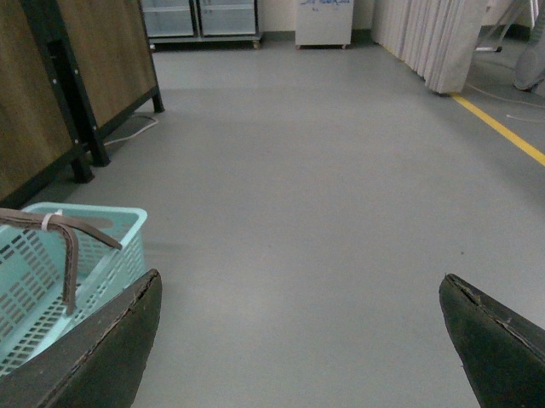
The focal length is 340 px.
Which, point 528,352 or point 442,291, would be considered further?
point 442,291

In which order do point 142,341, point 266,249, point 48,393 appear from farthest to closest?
1. point 266,249
2. point 142,341
3. point 48,393

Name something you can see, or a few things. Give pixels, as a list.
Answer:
- cable (141,130)

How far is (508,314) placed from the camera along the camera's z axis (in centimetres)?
7.9

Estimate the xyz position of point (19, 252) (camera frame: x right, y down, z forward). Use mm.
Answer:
(-526, 93, 696)

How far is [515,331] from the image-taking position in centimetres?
7.4

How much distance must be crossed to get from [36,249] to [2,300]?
0.12m

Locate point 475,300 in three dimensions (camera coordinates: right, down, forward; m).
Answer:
(0.051, 0.023, 0.085)

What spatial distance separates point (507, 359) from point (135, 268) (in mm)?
750

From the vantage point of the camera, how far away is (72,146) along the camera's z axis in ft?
3.95

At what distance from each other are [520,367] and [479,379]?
1.5cm

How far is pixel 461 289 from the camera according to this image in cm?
9.0

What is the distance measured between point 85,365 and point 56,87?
131.0 centimetres

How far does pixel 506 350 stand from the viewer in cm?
7.5

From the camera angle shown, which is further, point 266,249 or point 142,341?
point 266,249

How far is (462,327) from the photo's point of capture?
0.291ft

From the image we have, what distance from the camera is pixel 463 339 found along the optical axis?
0.09 meters

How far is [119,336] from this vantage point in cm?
7.6
